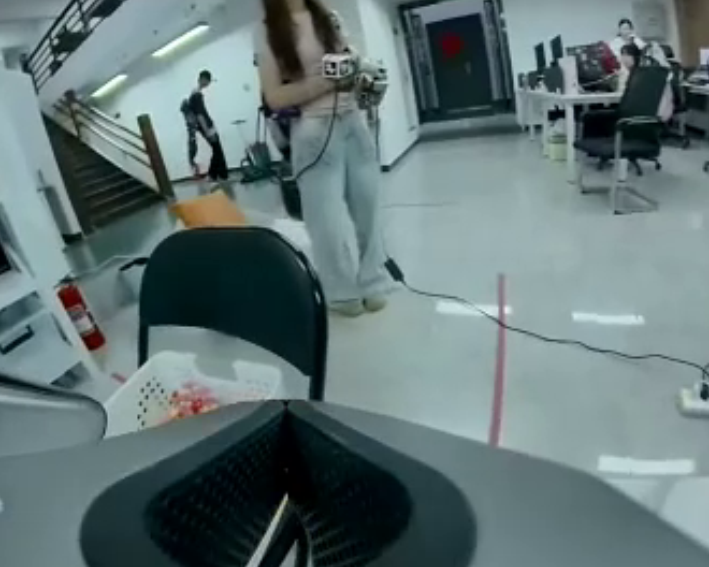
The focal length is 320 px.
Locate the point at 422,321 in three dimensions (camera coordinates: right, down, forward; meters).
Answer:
(0.300, 0.167, 1.462)

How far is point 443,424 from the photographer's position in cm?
101.3

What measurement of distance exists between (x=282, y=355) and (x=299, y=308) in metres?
0.079

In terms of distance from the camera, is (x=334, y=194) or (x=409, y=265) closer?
(x=334, y=194)

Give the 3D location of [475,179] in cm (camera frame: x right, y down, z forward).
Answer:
(122.0, -99.1, 307.7)

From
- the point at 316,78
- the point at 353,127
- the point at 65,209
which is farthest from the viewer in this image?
the point at 65,209

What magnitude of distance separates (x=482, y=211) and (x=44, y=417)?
261.7 cm

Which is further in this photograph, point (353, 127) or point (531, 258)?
point (531, 258)

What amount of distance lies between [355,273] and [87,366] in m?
1.397

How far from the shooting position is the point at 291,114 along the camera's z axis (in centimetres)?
112.6

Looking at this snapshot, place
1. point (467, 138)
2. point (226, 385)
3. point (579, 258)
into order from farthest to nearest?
1. point (467, 138)
2. point (579, 258)
3. point (226, 385)

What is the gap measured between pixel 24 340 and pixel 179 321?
113.0 cm

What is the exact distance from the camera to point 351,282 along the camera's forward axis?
4.867 feet

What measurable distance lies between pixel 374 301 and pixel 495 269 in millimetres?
687

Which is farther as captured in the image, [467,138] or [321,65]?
[467,138]

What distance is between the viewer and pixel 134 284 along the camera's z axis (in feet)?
6.305

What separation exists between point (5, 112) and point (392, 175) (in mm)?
3649

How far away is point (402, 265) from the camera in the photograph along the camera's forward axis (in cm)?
190.6

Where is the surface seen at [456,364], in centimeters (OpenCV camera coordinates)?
(38.2, 30.1, 121.7)

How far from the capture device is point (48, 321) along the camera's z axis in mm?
1057

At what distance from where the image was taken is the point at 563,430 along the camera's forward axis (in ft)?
2.953

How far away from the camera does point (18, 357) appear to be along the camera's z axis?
3.055 ft

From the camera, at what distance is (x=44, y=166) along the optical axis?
225.2 cm
